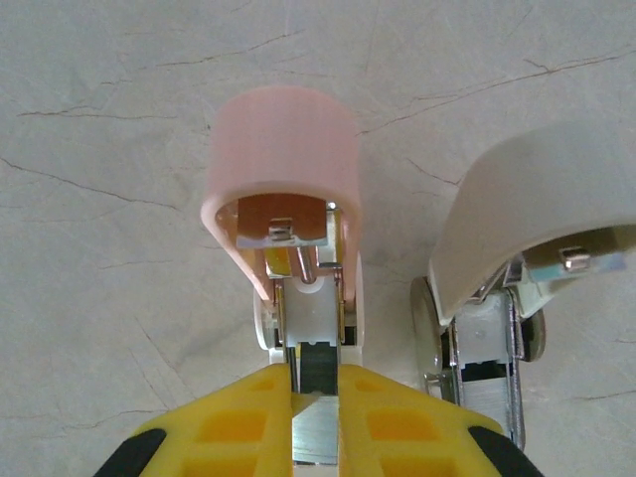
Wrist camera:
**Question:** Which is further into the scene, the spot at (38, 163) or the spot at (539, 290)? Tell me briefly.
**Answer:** The spot at (38, 163), I'd say.

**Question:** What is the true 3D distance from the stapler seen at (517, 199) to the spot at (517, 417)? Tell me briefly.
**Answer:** I get 8.2 centimetres.

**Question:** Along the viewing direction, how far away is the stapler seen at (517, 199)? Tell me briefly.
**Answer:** That's 5.0 centimetres.

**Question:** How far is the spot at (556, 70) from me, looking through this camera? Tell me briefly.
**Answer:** Around 10.8 centimetres.

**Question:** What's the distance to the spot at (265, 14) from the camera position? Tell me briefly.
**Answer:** Roughly 11.0 centimetres from the viewpoint.

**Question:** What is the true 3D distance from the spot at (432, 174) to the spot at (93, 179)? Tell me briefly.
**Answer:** Close to 10.2 centimetres.

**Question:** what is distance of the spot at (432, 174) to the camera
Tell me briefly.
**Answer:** That's 11.4 centimetres.

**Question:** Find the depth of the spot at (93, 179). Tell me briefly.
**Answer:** I'd say 11.9 centimetres.

